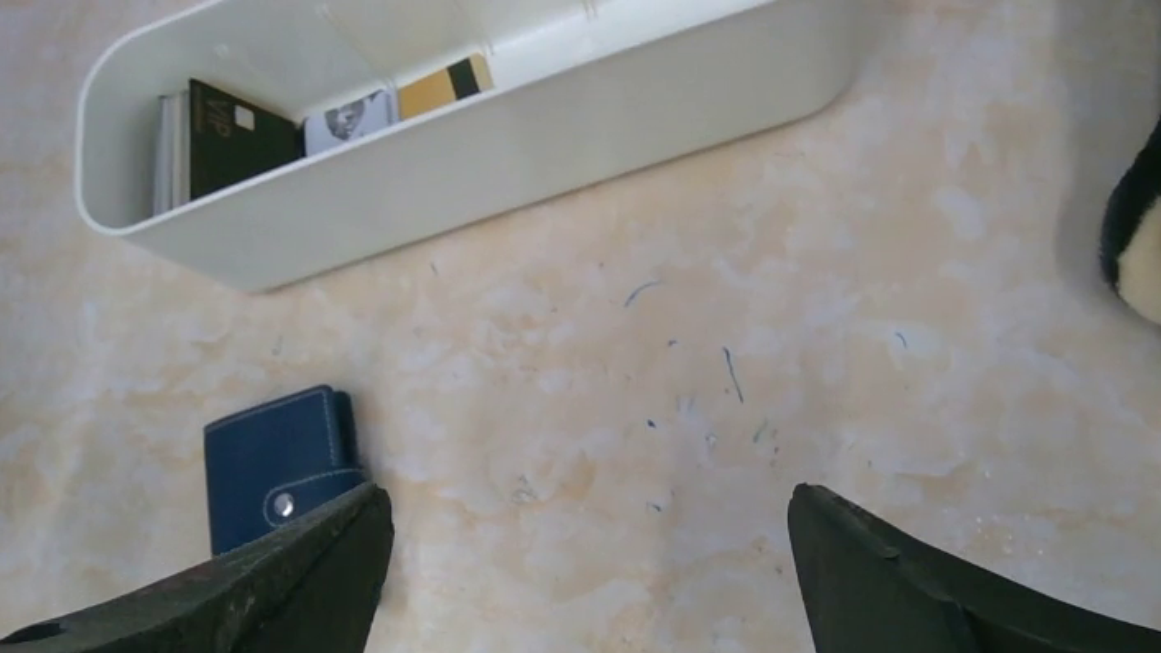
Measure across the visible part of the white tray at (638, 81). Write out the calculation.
Real span ≈ 27.8 cm
Opposite edges: (78, 145), (711, 145)
Span in pixels = 711 - 78 = 633 px
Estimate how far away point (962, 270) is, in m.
0.275
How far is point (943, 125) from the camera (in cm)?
28.9
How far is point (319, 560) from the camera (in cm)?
11.1
